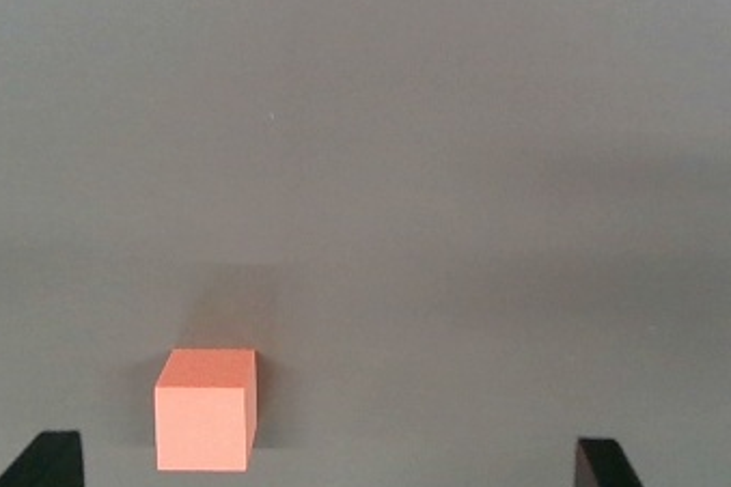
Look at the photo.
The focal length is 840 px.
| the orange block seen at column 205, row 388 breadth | 66mm |
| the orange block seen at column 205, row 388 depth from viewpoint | 557mm |
